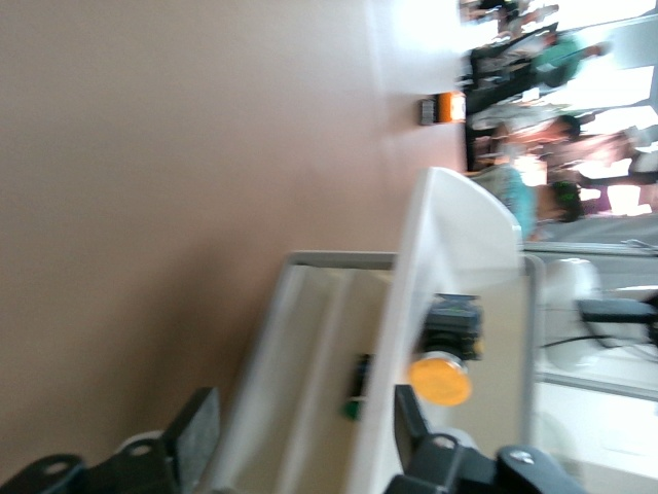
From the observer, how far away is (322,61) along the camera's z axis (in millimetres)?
570

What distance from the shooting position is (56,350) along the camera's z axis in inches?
10.51

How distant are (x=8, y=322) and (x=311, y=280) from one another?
31.0 cm

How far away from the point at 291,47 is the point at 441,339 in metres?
0.408

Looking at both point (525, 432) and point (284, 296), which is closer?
point (525, 432)

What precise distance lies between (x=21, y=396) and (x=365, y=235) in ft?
1.894

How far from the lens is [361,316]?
48.8 centimetres

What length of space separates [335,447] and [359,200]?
0.418m

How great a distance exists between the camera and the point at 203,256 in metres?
0.384

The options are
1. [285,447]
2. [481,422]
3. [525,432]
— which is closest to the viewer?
[525,432]

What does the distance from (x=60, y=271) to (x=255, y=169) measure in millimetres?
232

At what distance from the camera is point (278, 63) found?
1.563 feet

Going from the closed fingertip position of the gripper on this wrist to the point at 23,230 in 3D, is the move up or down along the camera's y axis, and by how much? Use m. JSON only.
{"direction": "up", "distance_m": 0.076}

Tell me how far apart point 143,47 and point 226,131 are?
0.108 meters

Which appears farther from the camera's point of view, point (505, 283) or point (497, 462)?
point (505, 283)

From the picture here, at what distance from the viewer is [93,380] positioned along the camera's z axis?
0.292 metres

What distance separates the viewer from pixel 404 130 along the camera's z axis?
36.95 inches

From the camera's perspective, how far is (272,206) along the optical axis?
1.588 feet

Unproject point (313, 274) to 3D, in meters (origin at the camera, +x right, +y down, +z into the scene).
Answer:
(-0.024, 0.028, 0.499)

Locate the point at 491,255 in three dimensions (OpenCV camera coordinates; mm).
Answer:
(146, 4, 364)

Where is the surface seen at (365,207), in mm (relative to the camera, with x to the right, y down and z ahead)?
(62, -82, 744)

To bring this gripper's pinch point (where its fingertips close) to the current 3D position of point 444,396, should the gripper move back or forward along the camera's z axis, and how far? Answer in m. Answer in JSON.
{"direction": "forward", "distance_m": 0.103}

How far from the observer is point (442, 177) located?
0.289 m

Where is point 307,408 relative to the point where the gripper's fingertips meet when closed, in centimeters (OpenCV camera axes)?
(-1.4, 9.3, 23.0)

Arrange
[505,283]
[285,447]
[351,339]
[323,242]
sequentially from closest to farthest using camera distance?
[505,283], [285,447], [351,339], [323,242]

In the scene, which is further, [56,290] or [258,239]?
[258,239]

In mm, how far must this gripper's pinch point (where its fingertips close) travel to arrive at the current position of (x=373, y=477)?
54
